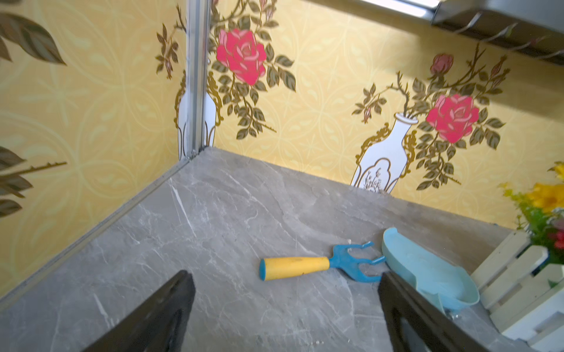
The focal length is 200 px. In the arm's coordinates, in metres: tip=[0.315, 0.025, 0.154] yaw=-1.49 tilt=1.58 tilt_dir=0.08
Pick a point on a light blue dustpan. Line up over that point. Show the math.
Light blue dustpan: at (443, 282)
Spot straight below the gripper: below the picture
Gap right in the picture: about 0.310 m
Gap up in the picture: about 0.152 m
Picture right, in the arm's axes = (cos(yaw), sin(yaw)) = (cos(-1.49), sin(-1.49)) = (0.081, -0.997)
Picture up, in the arm's axes = (-sin(yaw), cos(yaw)) = (0.997, 0.081)
Move = gap right * picture right + gap up * picture up = 0.310 * (0.081, -0.997) + 0.152 * (0.997, 0.081) = (0.177, -0.297) m
Goal = tip + move = (0.315, 0.025) + (0.177, -0.297) = (0.492, -0.272) m
Length of the move = sqrt(0.177^2 + (-0.297)^2) = 0.346 m
Lined up already (within 0.02 m)? 0.346 >= 0.02, so no
